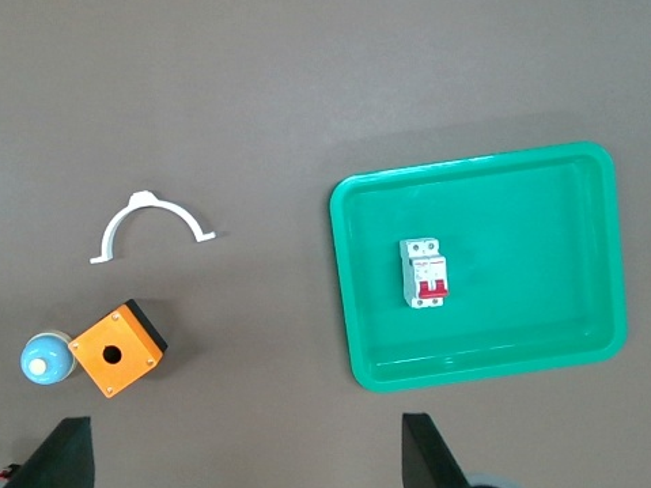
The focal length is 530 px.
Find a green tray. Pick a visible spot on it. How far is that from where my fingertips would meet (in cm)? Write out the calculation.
Where the fingertips would meet: at (247, 424), depth ≈ 16.4 cm
Green tray: at (525, 223), depth ≈ 63.4 cm
Forward = object depth - fingertip depth = 63.4 - 16.4 = 47.0 cm
Right of the fingertips ≈ 30.5 cm
Down from the fingertips ≈ -7.1 cm
Straight-line distance = √(forward² + right² + down²) = √(47.0² + 30.5² + (-7.1)²) = 56.5 cm
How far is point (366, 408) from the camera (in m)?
0.663
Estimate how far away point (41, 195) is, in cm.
63.5
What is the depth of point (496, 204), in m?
0.632
